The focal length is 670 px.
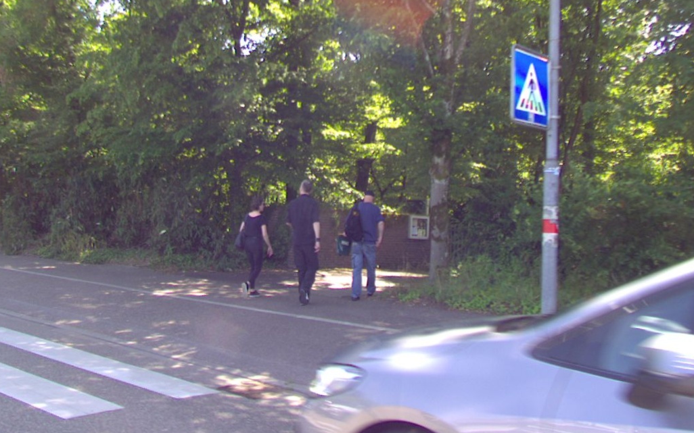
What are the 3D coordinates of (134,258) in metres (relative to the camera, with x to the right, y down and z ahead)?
(-5.04, 0.97, 15.71)

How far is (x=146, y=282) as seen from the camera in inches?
510

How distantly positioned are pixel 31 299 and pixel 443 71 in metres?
7.78

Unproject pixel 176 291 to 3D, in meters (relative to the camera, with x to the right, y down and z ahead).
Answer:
(-3.00, 1.28, 11.71)

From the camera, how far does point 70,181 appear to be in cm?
1855

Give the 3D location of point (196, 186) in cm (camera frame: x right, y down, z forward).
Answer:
(-339, -67, 1494)

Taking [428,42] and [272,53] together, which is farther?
[272,53]

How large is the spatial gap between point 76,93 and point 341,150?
719 centimetres

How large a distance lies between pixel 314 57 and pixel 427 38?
6298 millimetres

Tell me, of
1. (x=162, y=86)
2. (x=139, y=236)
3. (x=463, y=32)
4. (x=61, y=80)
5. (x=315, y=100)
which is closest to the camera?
(x=463, y=32)

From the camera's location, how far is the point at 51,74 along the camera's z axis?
59.3ft

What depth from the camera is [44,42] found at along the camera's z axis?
1925 cm

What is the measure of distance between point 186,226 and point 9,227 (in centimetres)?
742

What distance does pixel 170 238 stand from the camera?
15.5 m

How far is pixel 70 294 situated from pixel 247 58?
5814 millimetres

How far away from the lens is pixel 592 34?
971 inches

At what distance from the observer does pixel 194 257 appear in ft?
50.9

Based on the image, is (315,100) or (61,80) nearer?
(315,100)

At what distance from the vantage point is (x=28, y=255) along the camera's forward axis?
17557mm

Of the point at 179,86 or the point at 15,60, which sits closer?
the point at 179,86

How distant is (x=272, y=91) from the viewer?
16.6 m

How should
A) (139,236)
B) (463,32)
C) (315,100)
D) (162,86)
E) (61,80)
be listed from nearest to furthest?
(463,32) < (162,86) < (315,100) < (139,236) < (61,80)

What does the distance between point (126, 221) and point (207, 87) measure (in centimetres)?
416
